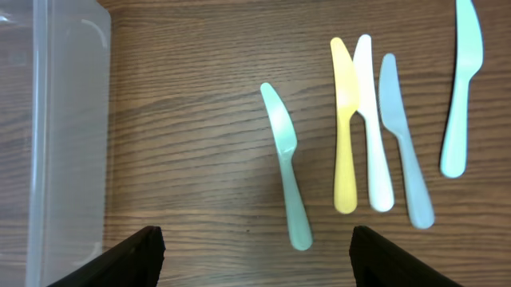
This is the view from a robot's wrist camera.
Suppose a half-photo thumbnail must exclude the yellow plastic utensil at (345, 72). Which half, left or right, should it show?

left

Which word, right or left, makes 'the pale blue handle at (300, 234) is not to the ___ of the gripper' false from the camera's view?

right

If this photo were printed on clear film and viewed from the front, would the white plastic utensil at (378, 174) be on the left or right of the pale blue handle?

right

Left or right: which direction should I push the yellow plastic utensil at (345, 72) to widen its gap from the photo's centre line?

right

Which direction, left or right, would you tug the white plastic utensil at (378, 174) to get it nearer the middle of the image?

left

